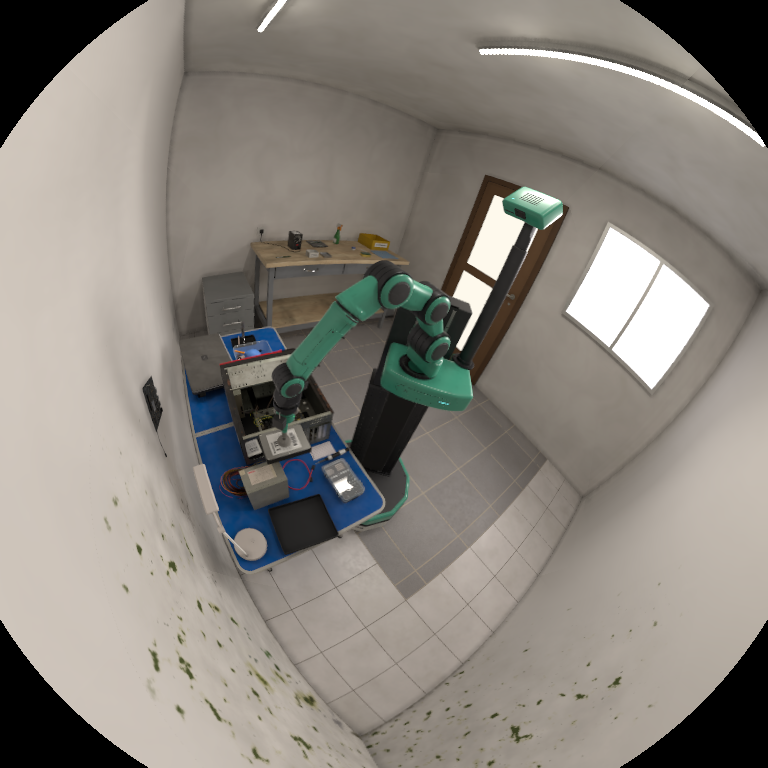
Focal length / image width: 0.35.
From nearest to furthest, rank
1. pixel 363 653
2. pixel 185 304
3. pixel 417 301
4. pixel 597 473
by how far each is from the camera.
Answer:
pixel 417 301 < pixel 363 653 < pixel 597 473 < pixel 185 304

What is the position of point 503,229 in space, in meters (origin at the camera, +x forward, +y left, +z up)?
(2.100, -1.126, 1.456)

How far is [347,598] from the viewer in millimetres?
1163

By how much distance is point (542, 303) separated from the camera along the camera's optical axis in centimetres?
205.7

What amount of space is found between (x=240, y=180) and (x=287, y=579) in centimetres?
294.7

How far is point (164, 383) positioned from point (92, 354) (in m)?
0.91

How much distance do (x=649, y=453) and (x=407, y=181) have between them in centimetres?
363.4

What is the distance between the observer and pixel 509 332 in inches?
94.92

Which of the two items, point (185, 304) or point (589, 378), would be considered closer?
point (589, 378)

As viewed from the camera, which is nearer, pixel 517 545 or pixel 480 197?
pixel 517 545

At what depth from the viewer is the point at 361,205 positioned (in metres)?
2.51

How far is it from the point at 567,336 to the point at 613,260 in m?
0.79

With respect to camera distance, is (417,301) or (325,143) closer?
(417,301)

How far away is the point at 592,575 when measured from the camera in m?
0.89

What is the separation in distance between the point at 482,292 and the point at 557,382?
1.15 meters

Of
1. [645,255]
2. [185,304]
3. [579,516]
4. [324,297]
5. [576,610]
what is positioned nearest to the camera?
[576,610]

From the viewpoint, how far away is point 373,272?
547mm

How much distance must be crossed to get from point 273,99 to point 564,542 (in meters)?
4.33

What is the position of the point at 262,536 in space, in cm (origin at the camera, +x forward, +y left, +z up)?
(73.5, 40.0, -50.3)

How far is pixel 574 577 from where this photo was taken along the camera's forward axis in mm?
1024

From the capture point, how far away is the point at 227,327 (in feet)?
6.73

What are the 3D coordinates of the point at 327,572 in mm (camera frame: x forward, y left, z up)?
(1251, 318, -1061)

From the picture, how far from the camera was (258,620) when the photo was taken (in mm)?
834
